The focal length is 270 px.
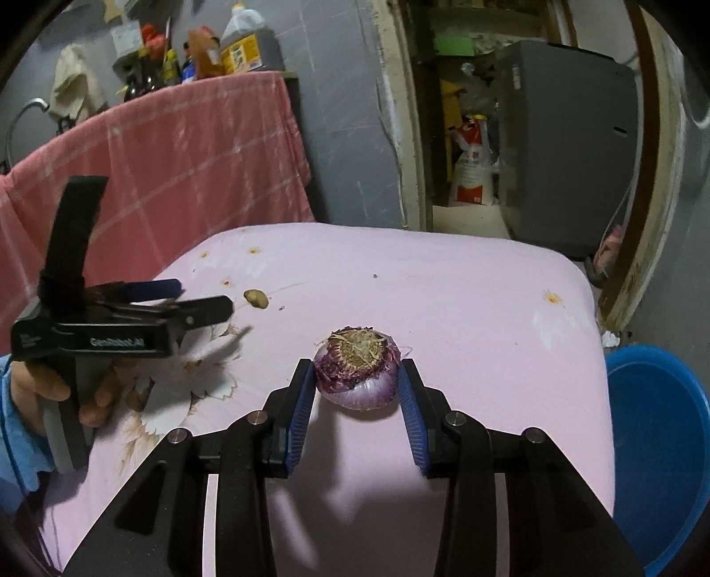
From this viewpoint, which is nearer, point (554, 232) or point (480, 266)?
point (480, 266)

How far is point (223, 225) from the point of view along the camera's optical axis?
1.356 feet

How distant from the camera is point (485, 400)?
114 mm

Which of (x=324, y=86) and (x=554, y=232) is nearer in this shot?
(x=324, y=86)

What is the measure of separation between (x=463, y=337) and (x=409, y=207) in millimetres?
560

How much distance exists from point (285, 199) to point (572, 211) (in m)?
0.98

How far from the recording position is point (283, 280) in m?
0.23

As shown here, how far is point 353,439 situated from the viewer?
0.11 meters

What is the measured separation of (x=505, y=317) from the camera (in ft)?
0.49

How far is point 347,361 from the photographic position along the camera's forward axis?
11.0 cm

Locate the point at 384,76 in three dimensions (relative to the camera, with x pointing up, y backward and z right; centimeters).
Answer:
(46.9, -44.0, 6.9)

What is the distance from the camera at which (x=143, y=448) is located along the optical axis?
0.11m

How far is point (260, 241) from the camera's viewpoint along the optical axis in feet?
0.93

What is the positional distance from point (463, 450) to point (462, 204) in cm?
153.8

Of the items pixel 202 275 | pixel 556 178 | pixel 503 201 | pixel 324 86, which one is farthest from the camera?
pixel 503 201

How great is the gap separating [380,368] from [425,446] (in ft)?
0.15

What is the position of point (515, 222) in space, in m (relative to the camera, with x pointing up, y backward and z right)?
(0.300, -0.942, 0.664)

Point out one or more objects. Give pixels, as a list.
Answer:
- blue bin [656,444]
